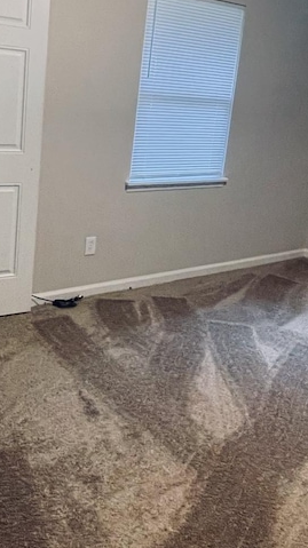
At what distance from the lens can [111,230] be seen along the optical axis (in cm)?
384

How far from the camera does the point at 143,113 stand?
12.2 ft

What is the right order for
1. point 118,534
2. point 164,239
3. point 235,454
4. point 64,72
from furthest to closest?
point 164,239
point 64,72
point 235,454
point 118,534

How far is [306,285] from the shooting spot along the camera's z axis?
466 cm

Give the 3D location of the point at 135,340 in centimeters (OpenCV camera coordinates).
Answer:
(-12, 37, 336)

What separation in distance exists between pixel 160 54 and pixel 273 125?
4.41 feet

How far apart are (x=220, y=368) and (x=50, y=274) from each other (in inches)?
49.5

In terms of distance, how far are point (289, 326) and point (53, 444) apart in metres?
2.00

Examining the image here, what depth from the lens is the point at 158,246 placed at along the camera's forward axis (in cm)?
417

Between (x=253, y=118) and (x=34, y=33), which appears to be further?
(x=253, y=118)

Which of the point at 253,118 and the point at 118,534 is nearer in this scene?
the point at 118,534

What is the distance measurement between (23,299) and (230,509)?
5.97 feet

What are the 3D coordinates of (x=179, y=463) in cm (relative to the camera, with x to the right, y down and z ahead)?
(9, 76, 243)

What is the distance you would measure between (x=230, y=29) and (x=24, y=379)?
2.91 meters

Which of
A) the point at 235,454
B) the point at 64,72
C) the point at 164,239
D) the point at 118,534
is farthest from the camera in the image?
the point at 164,239

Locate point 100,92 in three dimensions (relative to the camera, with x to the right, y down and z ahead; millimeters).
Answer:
(-353, -1202, 3385)

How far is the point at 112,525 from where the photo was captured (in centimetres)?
208

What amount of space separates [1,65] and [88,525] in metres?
2.27

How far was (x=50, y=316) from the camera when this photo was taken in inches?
139

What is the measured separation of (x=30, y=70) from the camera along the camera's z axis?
2.95m

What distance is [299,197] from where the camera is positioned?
5087 millimetres

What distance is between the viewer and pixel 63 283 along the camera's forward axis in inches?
147

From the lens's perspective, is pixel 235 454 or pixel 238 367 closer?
pixel 235 454
